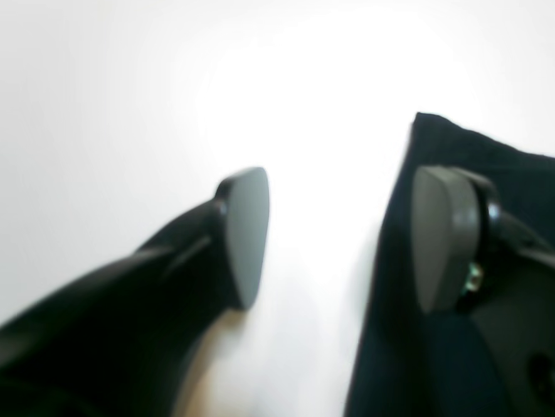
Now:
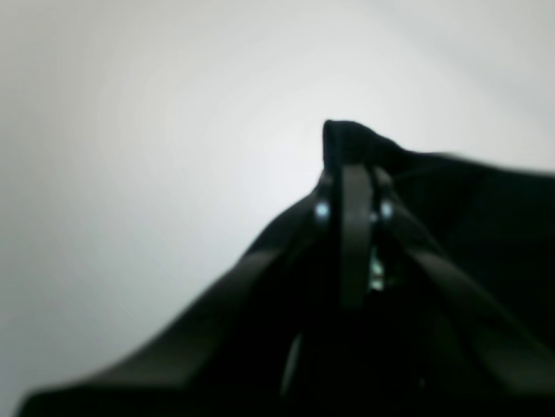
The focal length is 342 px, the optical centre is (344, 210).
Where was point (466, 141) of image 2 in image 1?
out of view
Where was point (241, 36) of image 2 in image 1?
[390, 1]
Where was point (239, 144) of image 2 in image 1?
[376, 111]
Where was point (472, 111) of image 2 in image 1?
out of view
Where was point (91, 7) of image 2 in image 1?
out of view
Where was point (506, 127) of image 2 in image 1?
out of view
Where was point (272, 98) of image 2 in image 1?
[414, 71]
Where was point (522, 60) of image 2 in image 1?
out of view
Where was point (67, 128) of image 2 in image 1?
[193, 56]
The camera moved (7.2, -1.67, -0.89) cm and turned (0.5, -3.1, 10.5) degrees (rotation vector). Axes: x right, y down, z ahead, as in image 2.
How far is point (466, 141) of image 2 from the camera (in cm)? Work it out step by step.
In image 1: out of view, so can't triangulate
Depth ≈ 17.9 cm
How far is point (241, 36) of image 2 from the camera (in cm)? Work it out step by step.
In image 1: (390, 1)
Lens distortion: small
With the camera's turn undone = (390, 1) rotated by (-0.5, 3.1, -10.5) degrees = (370, -3)
Disparity in x = 370 − 241 = 129 px
Pixels from centre = 370 − 344 = 26 px
Depth = (focal length × move right − pixels from centre × move ahead) / disparity = (342 × 7.2 − 26 × (-0.89)) / 129 = (2462.4 − (-23.14)) / 129 = 2485.54 / 129 = 19.3 cm
